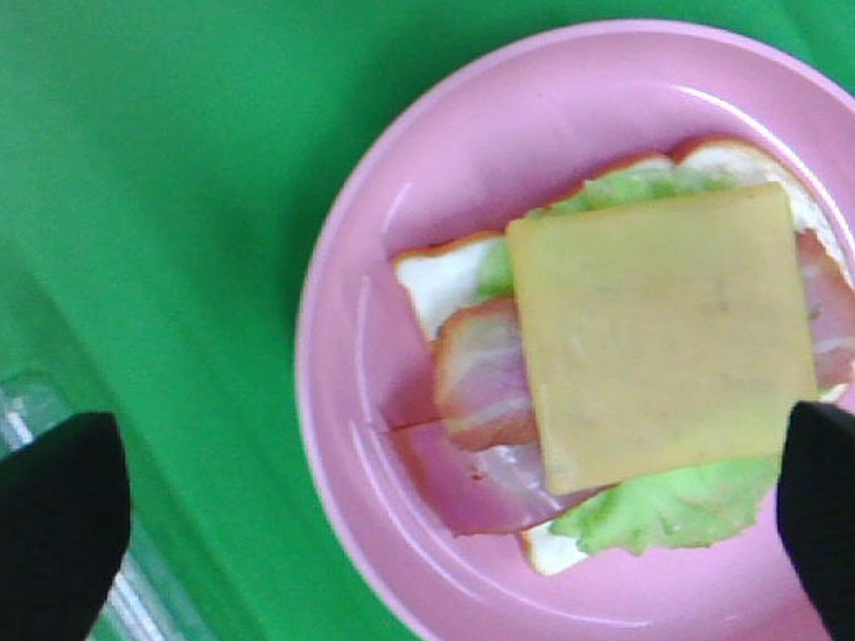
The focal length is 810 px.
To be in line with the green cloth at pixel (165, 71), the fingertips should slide 8.7 centimetres to the left.
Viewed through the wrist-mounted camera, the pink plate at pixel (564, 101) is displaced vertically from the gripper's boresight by 2.5 centimetres up.
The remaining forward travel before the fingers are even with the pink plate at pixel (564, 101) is 15.4 centimetres.
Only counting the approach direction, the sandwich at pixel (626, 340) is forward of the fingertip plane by 11.8 centimetres.
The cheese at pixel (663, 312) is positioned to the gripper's right.
